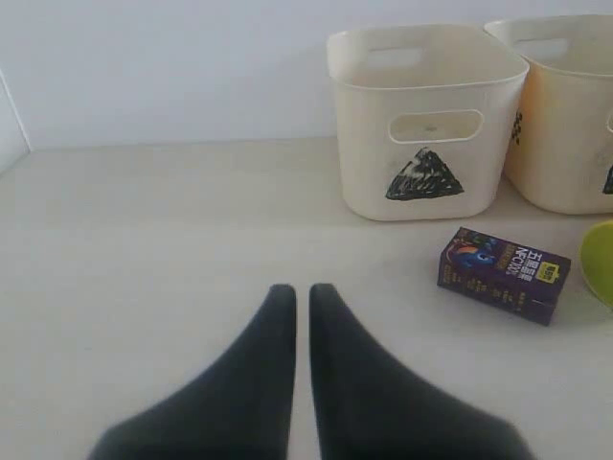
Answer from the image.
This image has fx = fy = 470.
Input: how wide is the dark purple carton, more than 1 inch?
Output: yes
